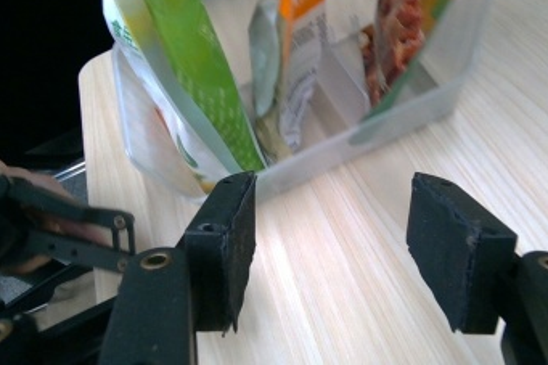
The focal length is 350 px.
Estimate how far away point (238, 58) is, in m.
0.31
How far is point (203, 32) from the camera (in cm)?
19.1
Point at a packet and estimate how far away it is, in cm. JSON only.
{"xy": [288, 26], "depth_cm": 21.8}
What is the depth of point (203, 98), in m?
0.20
